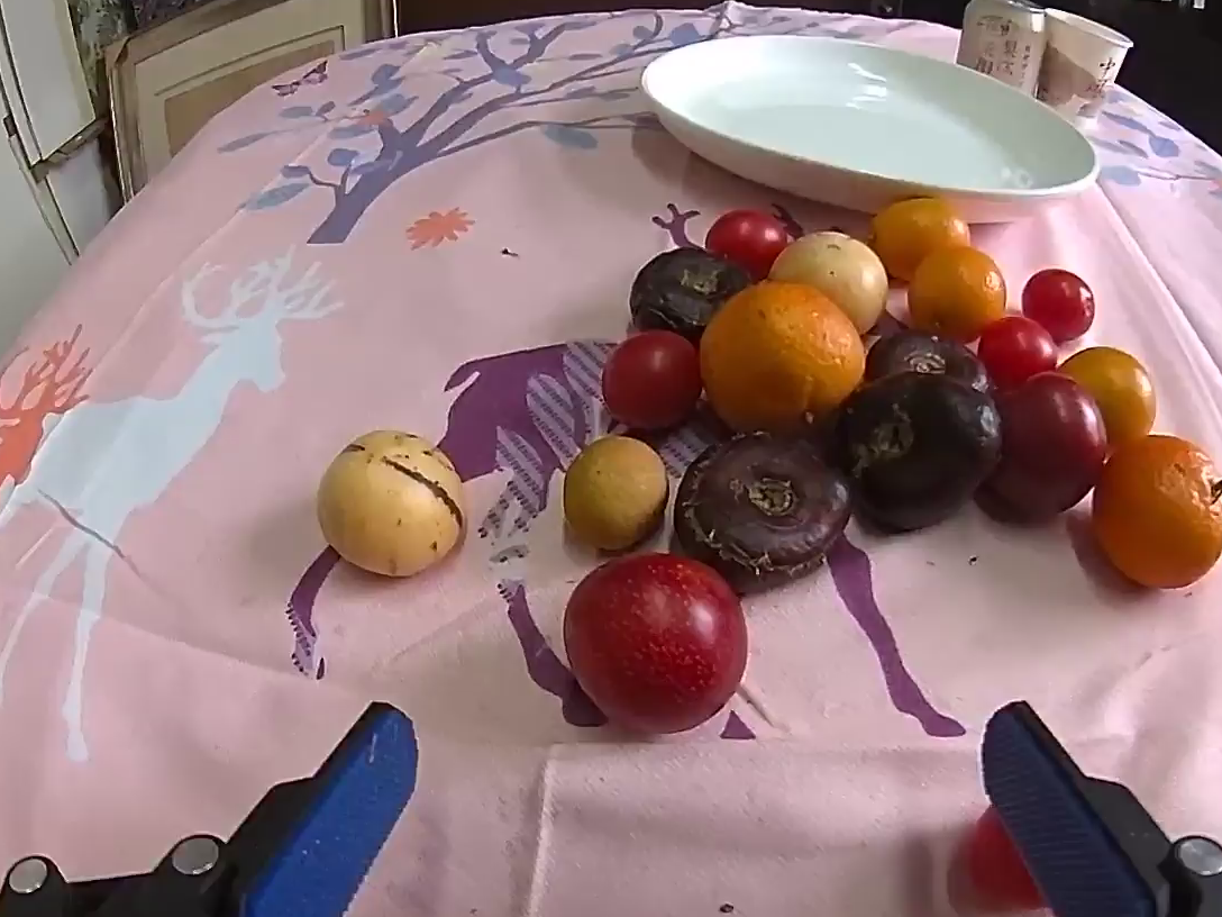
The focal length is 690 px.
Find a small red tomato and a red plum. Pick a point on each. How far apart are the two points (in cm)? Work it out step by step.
Small red tomato: pixel (982, 861), depth ≈ 12.9 cm
Red plum: pixel (657, 643), depth ≈ 13.1 cm
Difference in the image plane ≈ 8.6 cm
Depth difference = 13.1 − 12.9 = 0.2 cm
Distance = √(difference in the image plane² + depth difference²) = √(8.6² + 0.2²) = 8.6 cm
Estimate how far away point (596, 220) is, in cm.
27.8
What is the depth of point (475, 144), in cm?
33.3
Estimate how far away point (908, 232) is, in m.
0.24
